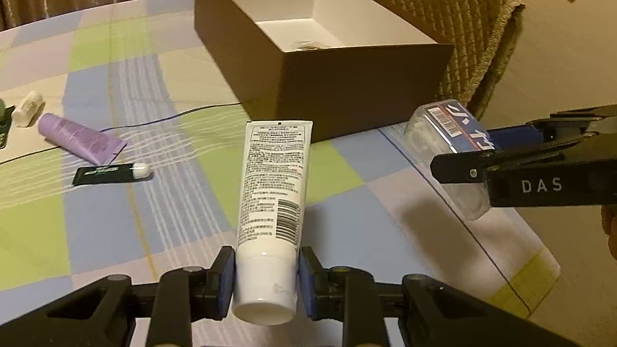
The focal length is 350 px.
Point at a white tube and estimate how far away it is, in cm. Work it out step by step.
Position in the image: (273, 194)
Edge pixels: (238, 219), (303, 224)
Apparent size = √((303 − 238)² + (224 − 219)²) = 65 px
Real size ≈ 3.0 cm
Distance from the camera = focal length × real size / apparent size = 350 × 3.0 / 65 = 16.2 cm
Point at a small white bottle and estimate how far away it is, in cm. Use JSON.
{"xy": [28, 108], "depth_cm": 34.7}
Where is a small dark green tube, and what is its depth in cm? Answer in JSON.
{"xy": [111, 173], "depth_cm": 30.8}
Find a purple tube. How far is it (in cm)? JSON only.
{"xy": [79, 138], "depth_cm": 32.3}
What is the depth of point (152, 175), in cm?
32.4
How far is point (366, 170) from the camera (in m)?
0.356
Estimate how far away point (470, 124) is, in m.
0.209
